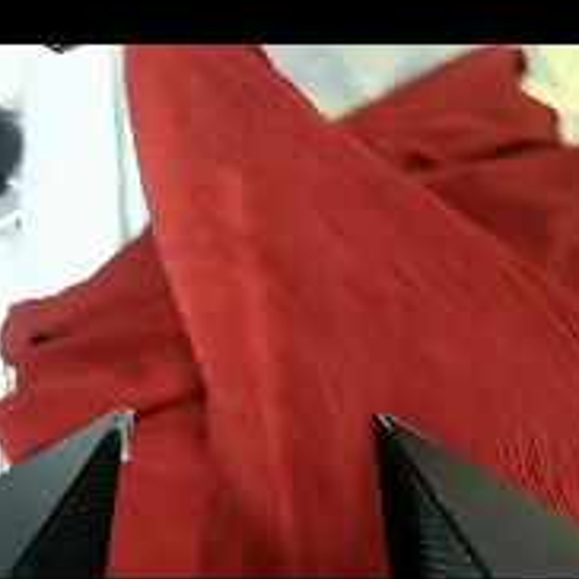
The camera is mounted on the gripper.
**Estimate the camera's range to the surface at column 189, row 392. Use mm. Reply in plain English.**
The camera sees the surface at column 189, row 392 at a depth of 442 millimeters.

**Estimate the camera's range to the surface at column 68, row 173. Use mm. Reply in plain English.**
The camera sees the surface at column 68, row 173 at a depth of 656 millimeters.

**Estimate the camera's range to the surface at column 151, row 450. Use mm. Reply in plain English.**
The camera sees the surface at column 151, row 450 at a depth of 426 millimeters.

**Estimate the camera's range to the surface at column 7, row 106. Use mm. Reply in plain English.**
The camera sees the surface at column 7, row 106 at a depth of 759 millimeters.

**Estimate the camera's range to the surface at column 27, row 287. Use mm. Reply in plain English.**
The camera sees the surface at column 27, row 287 at a depth of 588 millimeters.

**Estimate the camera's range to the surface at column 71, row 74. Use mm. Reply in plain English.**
The camera sees the surface at column 71, row 74 at a depth of 751 millimeters.

